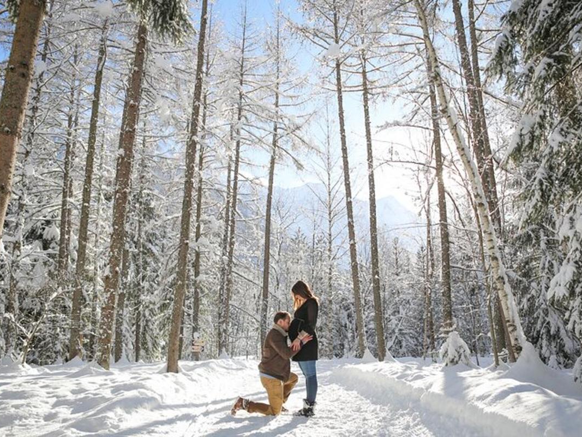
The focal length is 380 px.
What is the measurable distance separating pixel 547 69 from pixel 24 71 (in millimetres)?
6300

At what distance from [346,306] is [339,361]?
70.3ft

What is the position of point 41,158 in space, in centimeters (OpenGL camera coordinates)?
(-857, 207, -1325)

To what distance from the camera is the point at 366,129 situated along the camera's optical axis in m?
14.8

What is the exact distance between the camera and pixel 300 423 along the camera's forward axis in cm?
494

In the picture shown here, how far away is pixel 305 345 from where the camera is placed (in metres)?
5.71

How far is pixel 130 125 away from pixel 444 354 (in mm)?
9022

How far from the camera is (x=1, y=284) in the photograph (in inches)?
509

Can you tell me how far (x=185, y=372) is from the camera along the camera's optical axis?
9395 millimetres

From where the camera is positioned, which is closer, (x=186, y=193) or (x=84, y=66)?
(x=186, y=193)

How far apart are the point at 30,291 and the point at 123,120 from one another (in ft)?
23.3

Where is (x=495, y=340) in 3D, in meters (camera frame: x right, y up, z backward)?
(5.54, -3.31, -10.39)

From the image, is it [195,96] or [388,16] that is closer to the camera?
[388,16]

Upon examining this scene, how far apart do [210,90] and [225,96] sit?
176 cm

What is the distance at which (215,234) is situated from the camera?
17872mm

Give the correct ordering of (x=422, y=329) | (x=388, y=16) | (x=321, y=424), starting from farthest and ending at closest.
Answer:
(x=422, y=329) > (x=388, y=16) > (x=321, y=424)

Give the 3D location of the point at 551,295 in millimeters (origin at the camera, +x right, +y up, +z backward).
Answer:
(3775, -1118, -5533)

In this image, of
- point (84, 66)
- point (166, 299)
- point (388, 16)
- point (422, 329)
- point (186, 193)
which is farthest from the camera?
point (422, 329)

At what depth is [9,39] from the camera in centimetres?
1093

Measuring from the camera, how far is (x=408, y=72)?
407 inches

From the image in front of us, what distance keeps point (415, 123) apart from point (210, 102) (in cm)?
720

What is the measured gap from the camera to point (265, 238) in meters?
18.9

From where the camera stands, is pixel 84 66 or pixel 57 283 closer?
pixel 57 283
